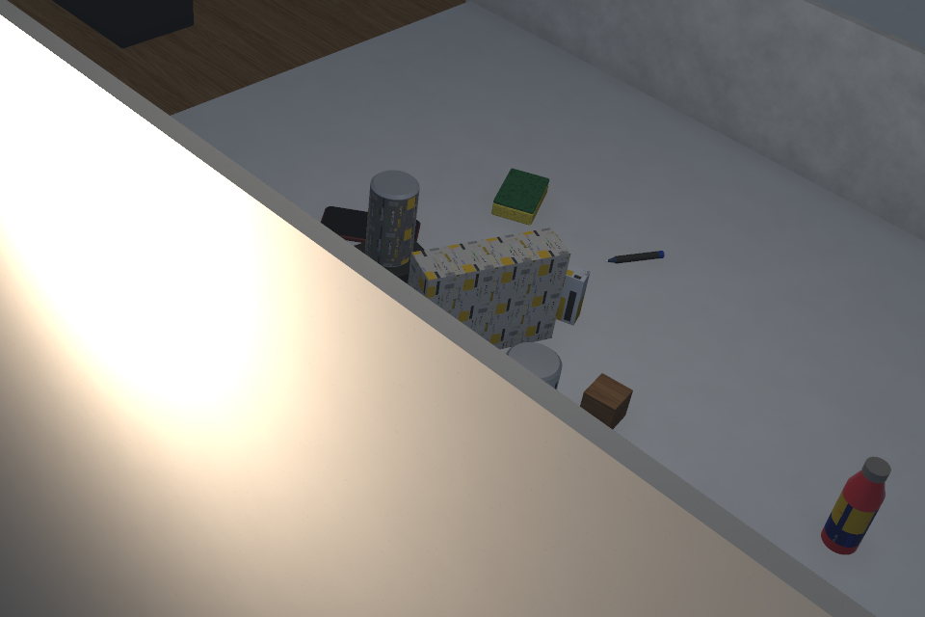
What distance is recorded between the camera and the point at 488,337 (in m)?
1.605

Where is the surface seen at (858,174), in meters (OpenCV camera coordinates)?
(0.688, -0.232, 1.997)

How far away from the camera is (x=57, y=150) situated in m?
1.121

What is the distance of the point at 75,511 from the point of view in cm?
156.5

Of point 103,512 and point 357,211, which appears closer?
point 103,512

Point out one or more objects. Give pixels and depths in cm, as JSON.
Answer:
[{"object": "marker", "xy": [637, 256], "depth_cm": 181.9}, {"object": "sponge", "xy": [520, 197], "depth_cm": 187.3}]

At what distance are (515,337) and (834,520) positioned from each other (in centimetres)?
49.1

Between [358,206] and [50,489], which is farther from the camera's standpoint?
[358,206]

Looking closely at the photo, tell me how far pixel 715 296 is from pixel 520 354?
0.454m

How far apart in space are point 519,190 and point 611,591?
3.769 feet

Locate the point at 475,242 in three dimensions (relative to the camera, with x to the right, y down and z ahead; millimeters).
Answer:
(18, -89, 1554)

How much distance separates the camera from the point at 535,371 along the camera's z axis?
144.6 cm

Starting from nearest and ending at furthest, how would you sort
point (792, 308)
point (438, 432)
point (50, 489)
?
point (438, 432)
point (50, 489)
point (792, 308)

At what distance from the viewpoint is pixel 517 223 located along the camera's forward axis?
1.868 meters

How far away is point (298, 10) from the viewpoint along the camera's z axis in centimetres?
410.3

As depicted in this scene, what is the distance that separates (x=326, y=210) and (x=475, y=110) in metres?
0.436

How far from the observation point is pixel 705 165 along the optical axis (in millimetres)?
2067

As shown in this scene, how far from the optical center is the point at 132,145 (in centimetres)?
101.1
